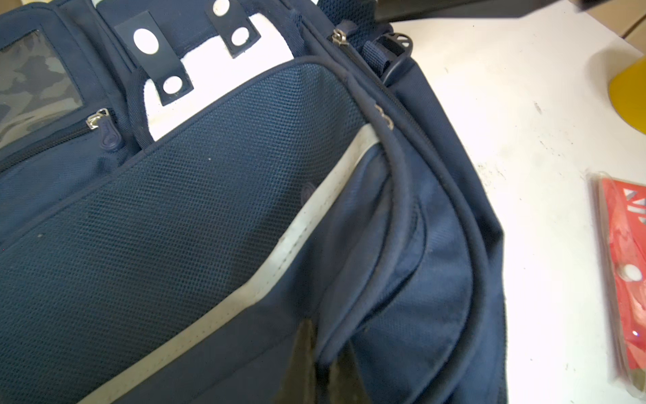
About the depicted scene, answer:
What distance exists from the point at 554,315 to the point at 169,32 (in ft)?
1.128

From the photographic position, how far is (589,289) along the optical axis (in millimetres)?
185

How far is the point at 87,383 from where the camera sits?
123 mm

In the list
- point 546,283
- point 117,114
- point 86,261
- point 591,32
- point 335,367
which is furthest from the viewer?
point 591,32

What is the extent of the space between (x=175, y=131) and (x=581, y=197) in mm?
334

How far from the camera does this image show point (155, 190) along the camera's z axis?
128 millimetres

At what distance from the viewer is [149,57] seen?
0.142 metres

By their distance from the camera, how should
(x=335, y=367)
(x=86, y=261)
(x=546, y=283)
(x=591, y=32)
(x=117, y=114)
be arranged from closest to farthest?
1. (x=335, y=367)
2. (x=86, y=261)
3. (x=117, y=114)
4. (x=546, y=283)
5. (x=591, y=32)

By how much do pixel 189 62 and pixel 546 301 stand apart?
0.313 meters

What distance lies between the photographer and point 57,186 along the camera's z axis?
0.475 ft

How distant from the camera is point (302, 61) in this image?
0.127 m

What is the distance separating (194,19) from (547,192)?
31.9 centimetres

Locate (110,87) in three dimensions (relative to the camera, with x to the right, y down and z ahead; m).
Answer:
(-0.142, -0.072, 0.151)

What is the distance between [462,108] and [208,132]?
0.244 meters

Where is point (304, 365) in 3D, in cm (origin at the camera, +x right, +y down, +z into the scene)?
(-0.6, 4.6, 6.8)

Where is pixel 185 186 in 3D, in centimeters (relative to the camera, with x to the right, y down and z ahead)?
(-7.7, -0.8, 12.6)

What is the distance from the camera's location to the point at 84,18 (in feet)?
0.542

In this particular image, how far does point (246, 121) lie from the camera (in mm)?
125

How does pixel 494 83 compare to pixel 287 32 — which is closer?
pixel 287 32

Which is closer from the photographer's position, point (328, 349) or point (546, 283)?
point (328, 349)

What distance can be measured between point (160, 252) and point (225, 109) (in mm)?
83

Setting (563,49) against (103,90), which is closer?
(103,90)

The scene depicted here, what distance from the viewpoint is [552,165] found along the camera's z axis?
219 mm
